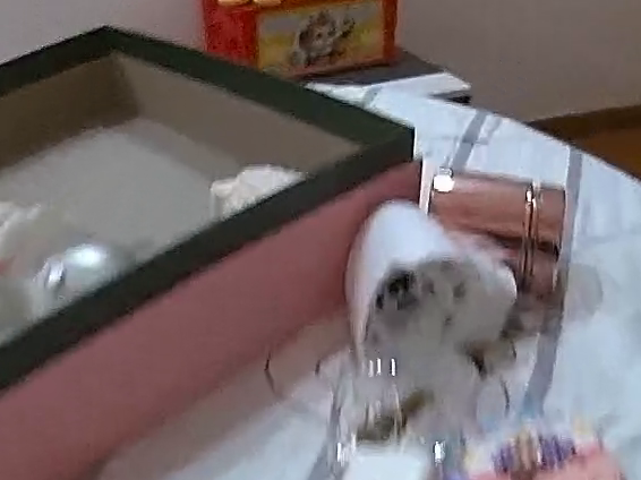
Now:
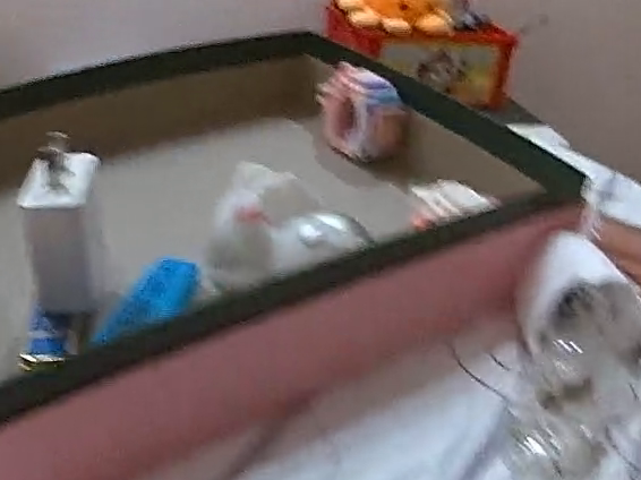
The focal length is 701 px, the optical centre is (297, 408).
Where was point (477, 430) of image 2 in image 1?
[293, 476]
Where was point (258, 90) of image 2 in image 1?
[67, 103]
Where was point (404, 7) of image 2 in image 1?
out of view
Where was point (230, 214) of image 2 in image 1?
out of view
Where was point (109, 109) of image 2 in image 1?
out of view
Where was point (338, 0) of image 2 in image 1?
out of view
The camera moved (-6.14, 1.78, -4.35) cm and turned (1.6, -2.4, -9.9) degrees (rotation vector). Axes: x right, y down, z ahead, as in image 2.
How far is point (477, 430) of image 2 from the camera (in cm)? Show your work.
Same point in image 1: (293, 476)
Lens distortion: small
Without the rotation = (293, 476) rotated by (-1.6, 2.4, 9.9) degrees = (309, 497)
Parallax in x = 309 - 477 = -168 px
Pixels from centre = 309 - 297 = 12 px
Depth = (focal length * move right - pixels from centre * move ahead) / parallax = (701 * (-6.14) - 12 * (-4.35)) / (-168) = (-4304.14 - (-52.2)) / (-168) = -4251.94 / (-168) = 25.3 cm
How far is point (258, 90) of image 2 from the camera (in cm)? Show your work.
Same point in image 1: (67, 103)
Lens distortion: too large to triangulate
Estimated depth ~ 40.3 cm
